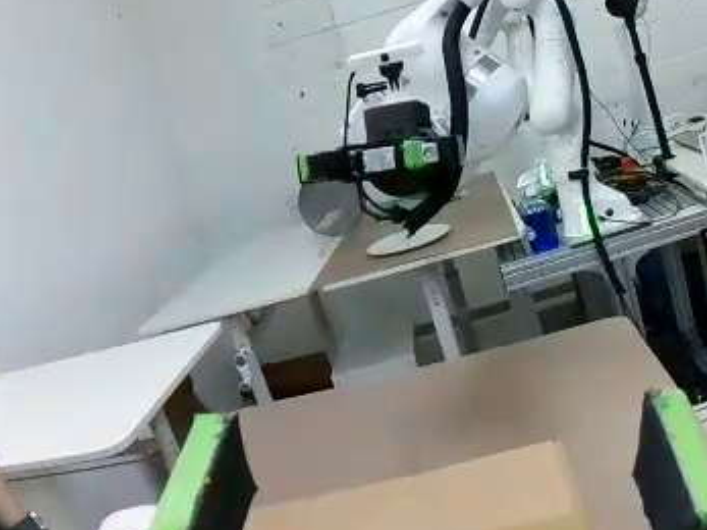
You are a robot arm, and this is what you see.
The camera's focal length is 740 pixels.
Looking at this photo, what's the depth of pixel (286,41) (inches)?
Maybe 121.6 in.
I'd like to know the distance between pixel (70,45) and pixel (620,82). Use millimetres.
Roughly 2144 mm in a straight line.
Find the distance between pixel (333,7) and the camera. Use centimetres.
Maybe 302.3 cm.
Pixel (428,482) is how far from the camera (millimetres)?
I'd estimate 521 mm.
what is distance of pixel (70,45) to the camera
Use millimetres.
The camera is 2616 mm from pixel (70,45).
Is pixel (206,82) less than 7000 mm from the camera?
Yep
